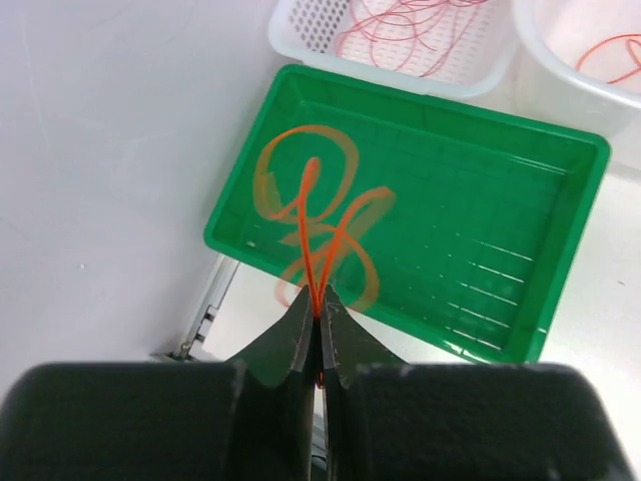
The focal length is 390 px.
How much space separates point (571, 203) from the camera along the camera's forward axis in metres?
0.381

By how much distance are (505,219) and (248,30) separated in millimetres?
369

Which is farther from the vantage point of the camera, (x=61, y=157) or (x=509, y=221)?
(x=509, y=221)

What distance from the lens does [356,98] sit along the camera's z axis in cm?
47.8

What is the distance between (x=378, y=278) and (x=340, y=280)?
4.6cm

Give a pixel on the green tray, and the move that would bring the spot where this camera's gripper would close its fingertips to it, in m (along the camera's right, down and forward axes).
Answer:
(481, 191), offset (0.198, -0.083, 0.295)

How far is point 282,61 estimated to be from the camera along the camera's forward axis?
1.771ft

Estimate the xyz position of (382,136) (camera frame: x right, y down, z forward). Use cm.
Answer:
(9.2, -14.3, 49.6)

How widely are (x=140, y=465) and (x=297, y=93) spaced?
0.538 metres

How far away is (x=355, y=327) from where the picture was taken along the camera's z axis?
9.9 centimetres

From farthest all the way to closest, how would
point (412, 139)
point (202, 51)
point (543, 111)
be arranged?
point (412, 139)
point (202, 51)
point (543, 111)

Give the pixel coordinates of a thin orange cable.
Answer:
(303, 208)

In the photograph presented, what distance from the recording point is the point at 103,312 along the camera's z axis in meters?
0.431

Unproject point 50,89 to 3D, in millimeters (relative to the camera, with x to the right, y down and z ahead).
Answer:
(-199, -123, 305)

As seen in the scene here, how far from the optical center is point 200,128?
0.455m

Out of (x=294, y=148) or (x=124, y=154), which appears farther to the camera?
(x=294, y=148)

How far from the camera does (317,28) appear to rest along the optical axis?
50.3cm

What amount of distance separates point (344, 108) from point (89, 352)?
0.421 metres

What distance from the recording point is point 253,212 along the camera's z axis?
0.516m
